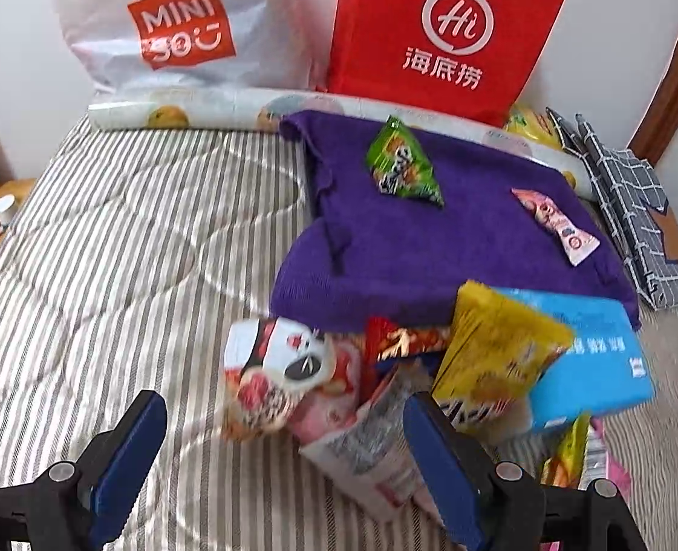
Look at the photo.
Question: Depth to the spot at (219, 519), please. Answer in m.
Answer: Around 0.145 metres

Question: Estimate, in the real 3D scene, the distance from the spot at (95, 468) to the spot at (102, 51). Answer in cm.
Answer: Around 37.5 centimetres

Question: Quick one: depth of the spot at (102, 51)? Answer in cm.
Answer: Around 26.0 centimetres

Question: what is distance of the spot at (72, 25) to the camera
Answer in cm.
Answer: Around 23.0 centimetres

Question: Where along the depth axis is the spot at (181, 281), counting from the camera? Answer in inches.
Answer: Around 8.9 inches

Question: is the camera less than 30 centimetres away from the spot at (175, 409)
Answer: Yep

